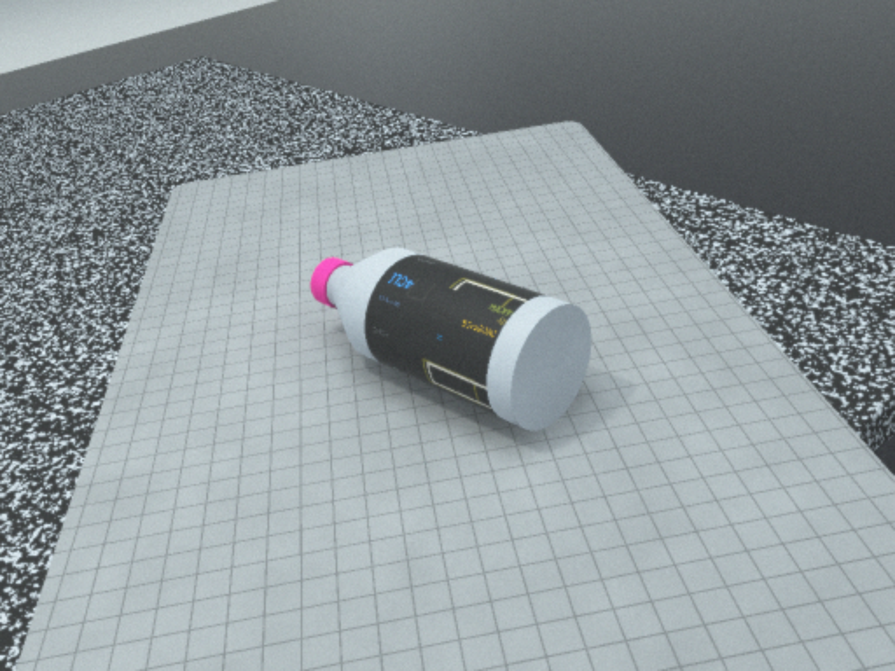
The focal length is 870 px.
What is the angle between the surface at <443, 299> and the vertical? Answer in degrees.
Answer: 64°.
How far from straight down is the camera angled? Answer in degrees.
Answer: 58°.
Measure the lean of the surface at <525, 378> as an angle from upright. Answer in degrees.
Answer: 0°.
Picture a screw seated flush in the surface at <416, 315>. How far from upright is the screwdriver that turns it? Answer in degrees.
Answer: 49°.
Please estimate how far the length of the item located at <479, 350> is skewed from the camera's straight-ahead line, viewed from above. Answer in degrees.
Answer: 43°.
